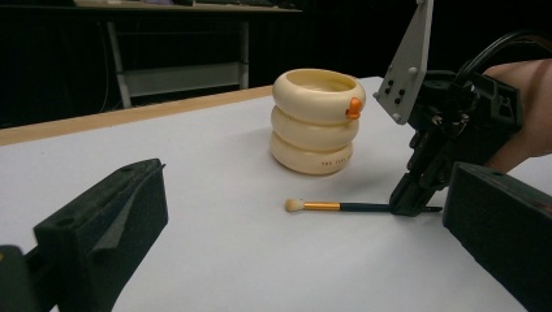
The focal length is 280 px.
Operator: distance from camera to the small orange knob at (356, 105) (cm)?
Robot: 28.1 cm
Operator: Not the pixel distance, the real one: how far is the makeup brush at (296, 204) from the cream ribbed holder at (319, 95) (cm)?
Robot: 10.9 cm
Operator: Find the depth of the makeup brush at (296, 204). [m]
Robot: 0.274 m
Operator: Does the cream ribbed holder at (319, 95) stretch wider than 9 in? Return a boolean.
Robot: False
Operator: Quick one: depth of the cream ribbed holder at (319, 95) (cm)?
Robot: 27.7 cm
